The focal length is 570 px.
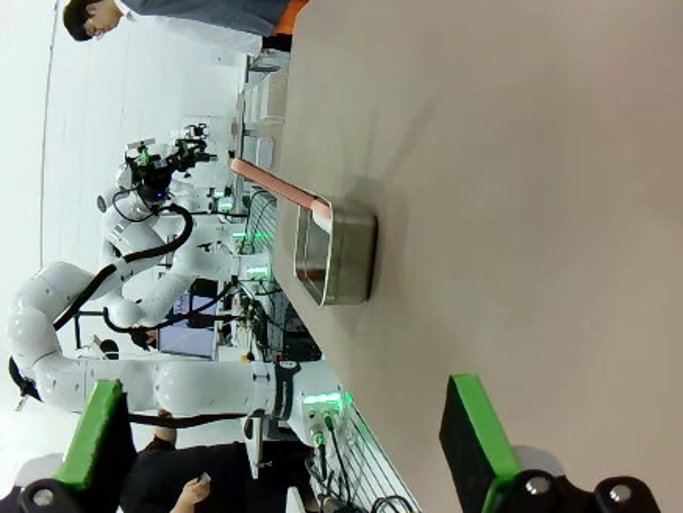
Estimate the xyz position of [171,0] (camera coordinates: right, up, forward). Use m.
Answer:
(-0.541, 0.827, 1.644)

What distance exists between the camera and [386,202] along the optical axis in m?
0.615

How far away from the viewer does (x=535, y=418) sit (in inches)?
13.48

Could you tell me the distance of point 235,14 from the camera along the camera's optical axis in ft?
5.697

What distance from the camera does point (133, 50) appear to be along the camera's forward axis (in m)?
4.400

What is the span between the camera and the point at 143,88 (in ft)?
14.771

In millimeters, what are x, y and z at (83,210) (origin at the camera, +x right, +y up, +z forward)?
(-2225, 393, 4544)

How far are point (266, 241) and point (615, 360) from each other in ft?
7.922

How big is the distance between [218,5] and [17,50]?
11.244 ft

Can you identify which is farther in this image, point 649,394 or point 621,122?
point 621,122

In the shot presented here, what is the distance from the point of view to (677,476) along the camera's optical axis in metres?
0.225

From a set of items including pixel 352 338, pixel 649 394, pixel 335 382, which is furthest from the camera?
pixel 335 382

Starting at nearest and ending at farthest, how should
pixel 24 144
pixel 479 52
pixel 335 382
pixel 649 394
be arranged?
pixel 649 394, pixel 479 52, pixel 335 382, pixel 24 144

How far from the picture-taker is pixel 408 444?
52.2 centimetres

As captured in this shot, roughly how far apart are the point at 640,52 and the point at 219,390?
0.981m

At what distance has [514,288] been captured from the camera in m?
0.379

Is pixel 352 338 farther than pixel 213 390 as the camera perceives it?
No

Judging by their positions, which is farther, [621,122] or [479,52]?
[479,52]

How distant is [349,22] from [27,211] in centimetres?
448.5

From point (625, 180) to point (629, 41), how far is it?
0.078 metres

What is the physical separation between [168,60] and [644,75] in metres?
4.845

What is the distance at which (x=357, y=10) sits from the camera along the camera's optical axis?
2.448ft

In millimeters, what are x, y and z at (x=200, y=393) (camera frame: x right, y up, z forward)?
(-270, -267, 1057)
